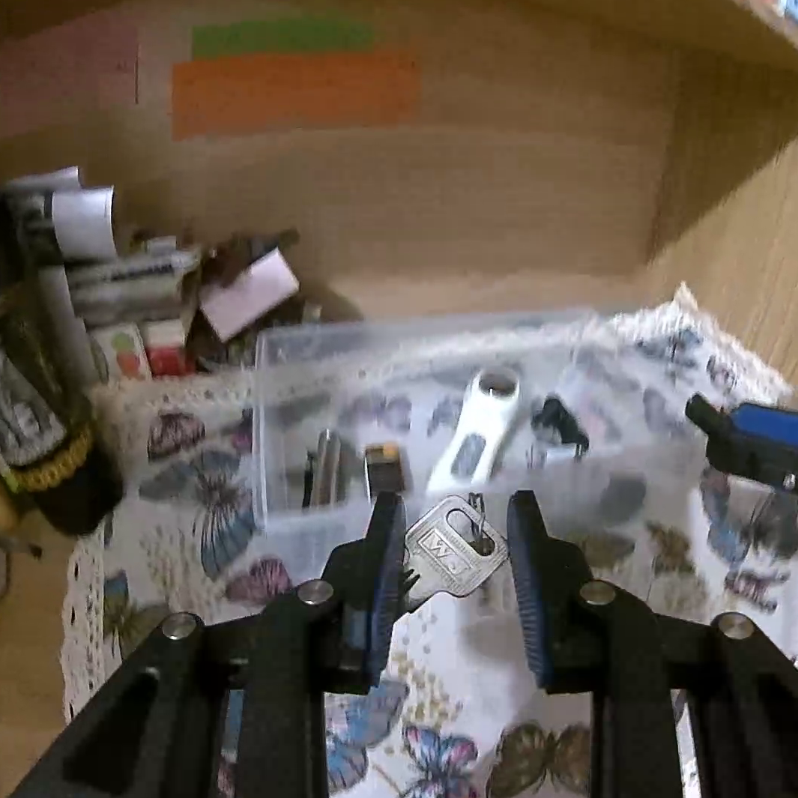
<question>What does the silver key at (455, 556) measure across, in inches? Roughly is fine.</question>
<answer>1 in</answer>
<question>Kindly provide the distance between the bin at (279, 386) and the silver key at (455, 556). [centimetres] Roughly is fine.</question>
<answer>25 cm</answer>
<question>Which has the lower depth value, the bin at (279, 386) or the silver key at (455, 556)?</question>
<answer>the silver key</answer>
